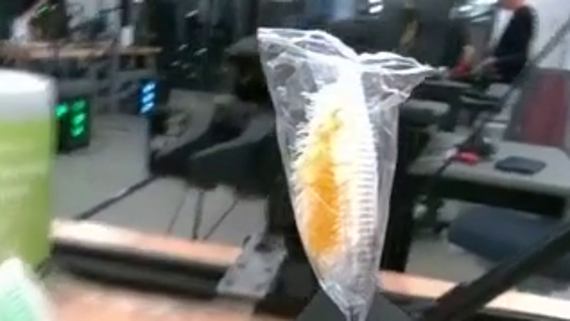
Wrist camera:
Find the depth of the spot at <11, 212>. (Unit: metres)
about 0.511 m
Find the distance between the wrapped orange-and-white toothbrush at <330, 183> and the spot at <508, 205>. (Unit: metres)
about 1.071 m
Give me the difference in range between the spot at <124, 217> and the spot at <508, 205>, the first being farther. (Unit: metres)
about 2.219 m
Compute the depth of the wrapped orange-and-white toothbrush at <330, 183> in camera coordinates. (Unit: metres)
about 0.116 m
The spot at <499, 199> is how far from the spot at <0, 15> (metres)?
about 4.541 m
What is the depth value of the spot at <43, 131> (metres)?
about 0.532 m
